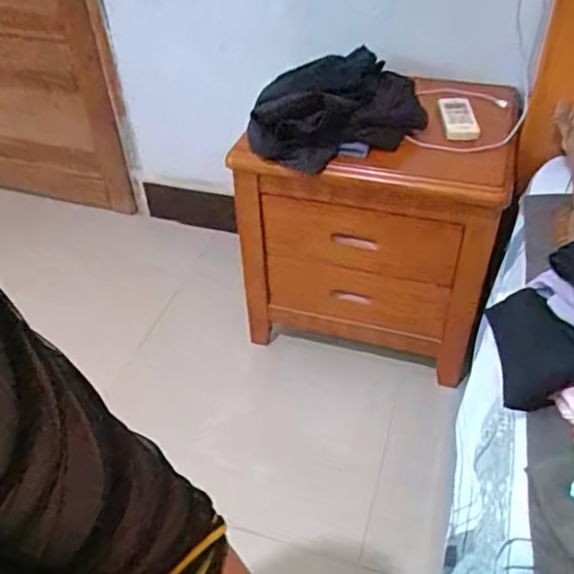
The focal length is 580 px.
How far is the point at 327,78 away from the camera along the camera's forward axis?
3.075 feet

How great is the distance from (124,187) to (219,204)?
35.8 centimetres

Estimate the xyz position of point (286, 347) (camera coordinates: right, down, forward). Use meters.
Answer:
(-0.002, 0.142, 1.380)

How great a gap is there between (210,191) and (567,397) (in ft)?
3.876

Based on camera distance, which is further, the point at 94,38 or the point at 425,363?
the point at 94,38

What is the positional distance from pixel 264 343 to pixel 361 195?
0.519m

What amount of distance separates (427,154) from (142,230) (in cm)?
103.7

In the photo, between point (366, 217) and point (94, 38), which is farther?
point (94, 38)

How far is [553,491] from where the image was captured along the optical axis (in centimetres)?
53.8

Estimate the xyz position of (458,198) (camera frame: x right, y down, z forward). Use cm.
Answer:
(27.2, -14.0, 92.8)

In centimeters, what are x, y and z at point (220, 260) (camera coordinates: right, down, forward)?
(-18.7, -7.4, 165.5)

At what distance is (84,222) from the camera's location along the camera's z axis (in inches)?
69.03

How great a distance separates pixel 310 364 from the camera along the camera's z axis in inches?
53.69

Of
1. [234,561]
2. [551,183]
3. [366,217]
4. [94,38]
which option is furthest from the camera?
[94,38]

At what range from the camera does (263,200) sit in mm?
1085

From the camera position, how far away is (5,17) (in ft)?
5.198

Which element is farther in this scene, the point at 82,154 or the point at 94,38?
the point at 82,154

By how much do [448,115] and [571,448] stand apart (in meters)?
0.667

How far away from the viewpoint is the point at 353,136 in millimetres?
965

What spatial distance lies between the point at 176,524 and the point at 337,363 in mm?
1059

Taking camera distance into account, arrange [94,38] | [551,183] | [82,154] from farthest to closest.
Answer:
[82,154] > [94,38] > [551,183]

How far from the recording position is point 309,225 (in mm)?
1083

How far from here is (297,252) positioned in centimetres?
113.8
